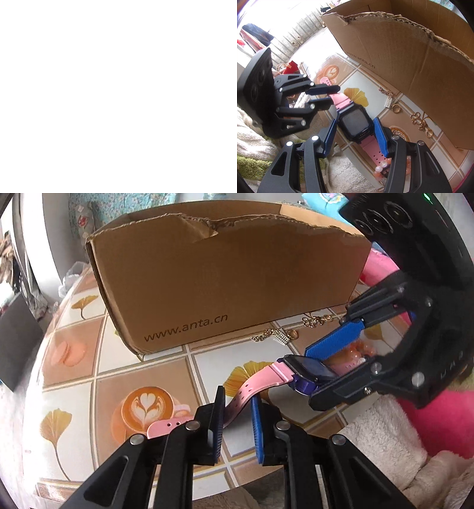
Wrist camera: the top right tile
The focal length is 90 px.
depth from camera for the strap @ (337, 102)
0.150 m
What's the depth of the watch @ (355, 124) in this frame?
0.127 m
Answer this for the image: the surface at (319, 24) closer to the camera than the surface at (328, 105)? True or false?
false
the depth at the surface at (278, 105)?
0.110 m
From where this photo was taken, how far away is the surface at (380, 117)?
0.153 m
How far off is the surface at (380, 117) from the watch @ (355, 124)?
0.051 m
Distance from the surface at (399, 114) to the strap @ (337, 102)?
0.107 m
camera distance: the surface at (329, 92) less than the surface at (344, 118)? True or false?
false
